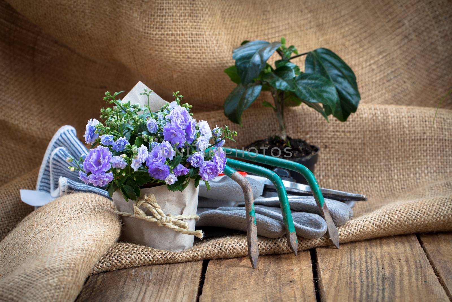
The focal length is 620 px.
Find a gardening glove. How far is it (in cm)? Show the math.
Location: (275, 217)
Edge pixels: (196, 222), (352, 214)
Size in pixels = sqrt((352 - 196)**2 + (222 - 214)**2) = 156 px
Actual size ~ 18.0 cm
Distance = focal length * actual size / size in pixels = 620 * 18.0 / 156 = 71.5 cm
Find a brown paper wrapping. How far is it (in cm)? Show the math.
Location: (153, 230)
Edge pixels: (122, 229), (197, 207)
Size in pixels = sqrt((197 - 122)**2 + (229 - 207)**2) = 78 px
Actual size ~ 8.5 cm
Distance = focal length * actual size / size in pixels = 620 * 8.5 / 78 = 67.6 cm
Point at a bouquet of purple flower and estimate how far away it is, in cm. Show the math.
Location: (150, 147)
Edge pixels: (67, 158), (232, 139)
Size in pixels = sqrt((232 - 67)**2 + (158 - 139)**2) = 166 px
Actual size ~ 17.1 cm
Distance = focal length * actual size / size in pixels = 620 * 17.1 / 166 = 63.9 cm
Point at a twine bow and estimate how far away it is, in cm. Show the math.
Location: (161, 216)
Edge pixels: (116, 211), (203, 233)
Size in pixels = sqrt((203 - 116)**2 + (233 - 211)**2) = 90 px
Actual size ~ 9.4 cm
Distance = focal length * actual size / size in pixels = 620 * 9.4 / 90 = 64.8 cm
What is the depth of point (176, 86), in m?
0.96
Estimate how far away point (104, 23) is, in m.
0.92
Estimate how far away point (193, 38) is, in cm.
91.1
